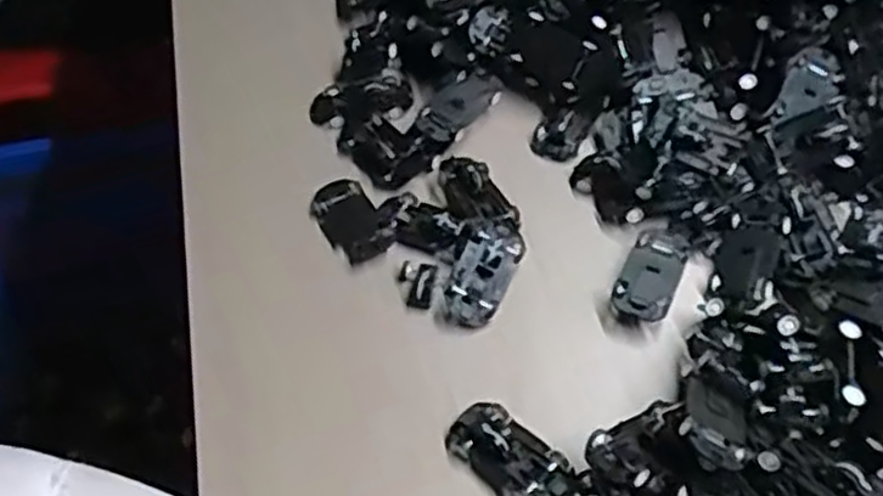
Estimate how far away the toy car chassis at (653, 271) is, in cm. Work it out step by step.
Edges: (667, 229), (627, 326)
True size ≈ 5.7 cm
Apparent size = √((667 - 627)² + (326 - 229)²) = 105 px
Focal length ≈ 850 px
Depth = focal length × true size / apparent size = 850 × 5.7 / 105 = 46.1 cm
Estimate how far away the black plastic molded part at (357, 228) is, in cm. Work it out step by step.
Edges: (330, 182), (380, 256)
True size ≈ 5.3 cm
Apparent size = √((380 - 330)² + (256 - 182)²) = 89 px
Depth = focal length × true size / apparent size = 850 × 5.3 / 89 = 50.6 cm
